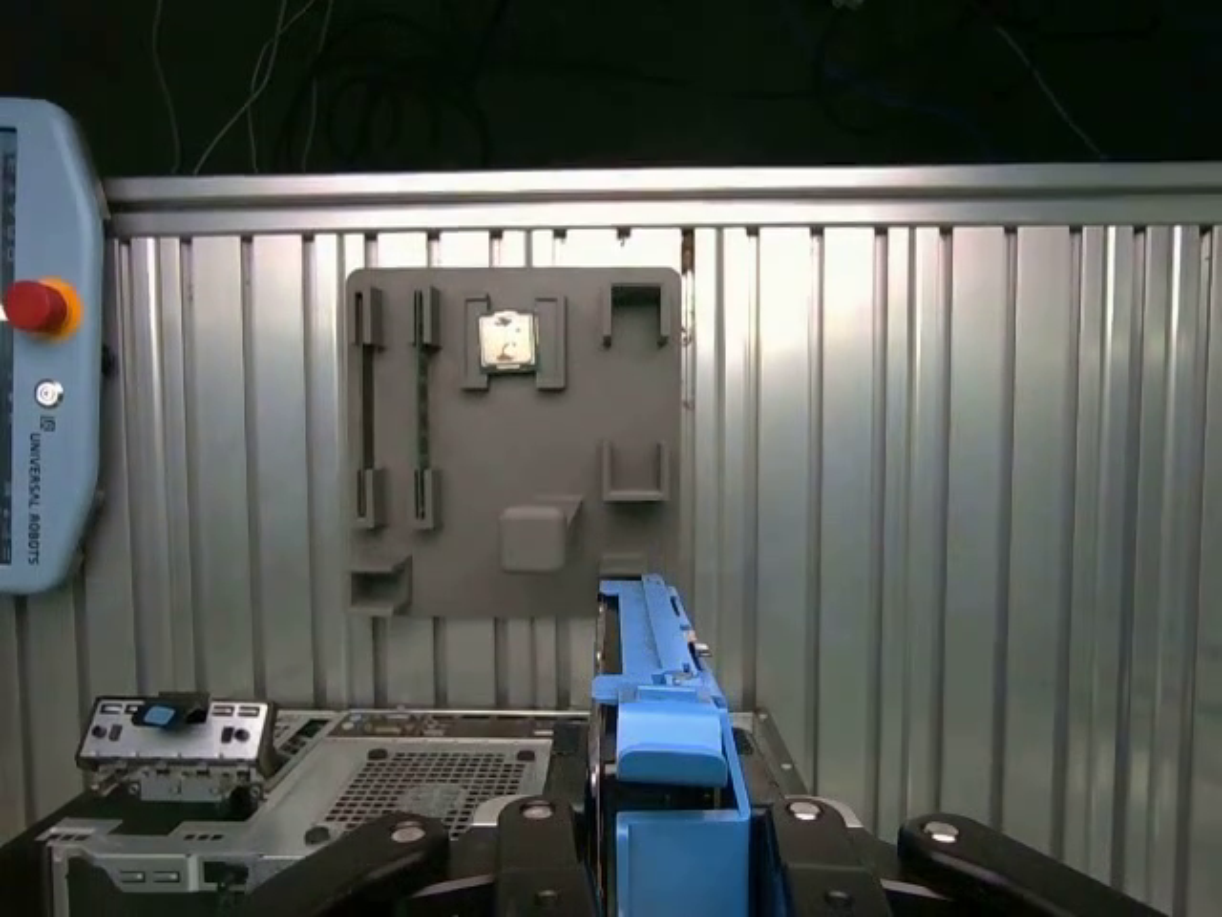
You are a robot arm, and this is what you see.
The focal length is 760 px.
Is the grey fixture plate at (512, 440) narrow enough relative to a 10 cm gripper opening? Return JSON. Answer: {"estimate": false}
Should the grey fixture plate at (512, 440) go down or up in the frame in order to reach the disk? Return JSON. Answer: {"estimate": "down"}
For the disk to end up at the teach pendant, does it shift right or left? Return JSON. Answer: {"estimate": "left"}
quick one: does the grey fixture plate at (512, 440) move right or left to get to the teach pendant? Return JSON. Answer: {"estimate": "left"}
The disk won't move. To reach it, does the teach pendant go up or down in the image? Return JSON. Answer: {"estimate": "down"}
